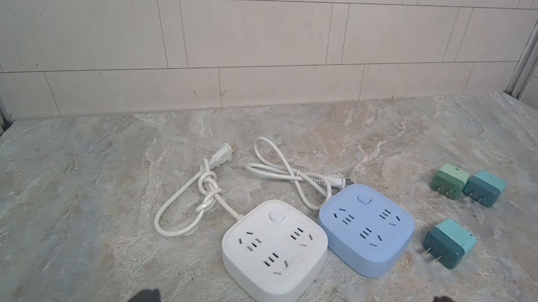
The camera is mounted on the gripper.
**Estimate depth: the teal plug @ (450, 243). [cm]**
Estimated at 33.7 cm.

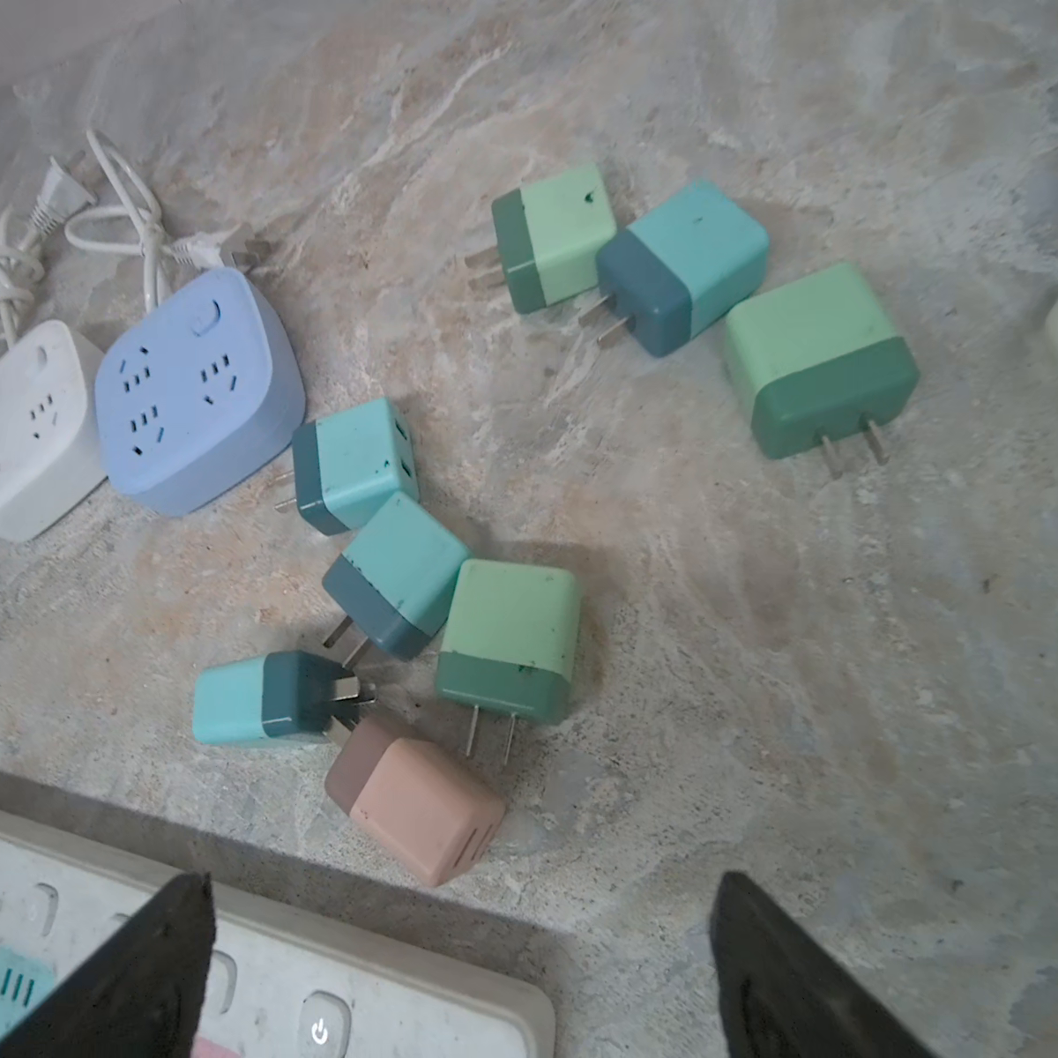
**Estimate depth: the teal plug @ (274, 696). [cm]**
Estimated at 20.0 cm.

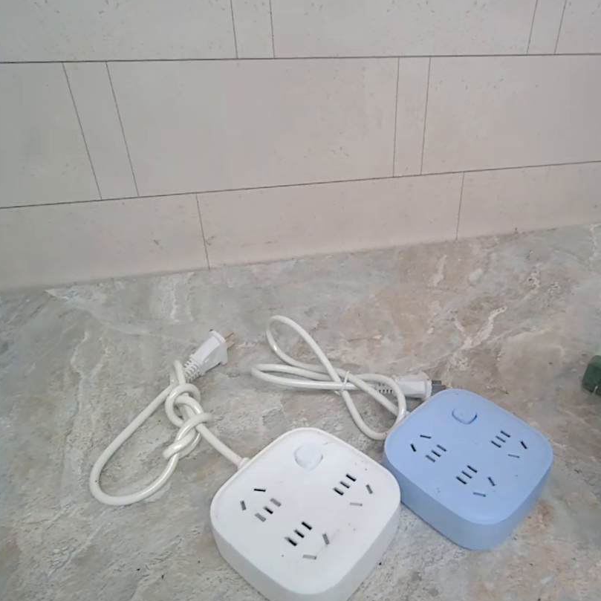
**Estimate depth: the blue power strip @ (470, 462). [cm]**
Estimated at 33.1 cm.

